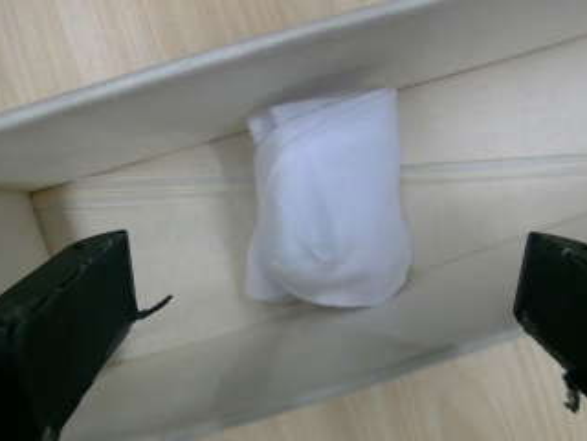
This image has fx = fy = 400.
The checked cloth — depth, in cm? No checked cloth in view.
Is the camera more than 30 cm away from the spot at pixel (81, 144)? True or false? False.
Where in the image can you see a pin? Not visible.
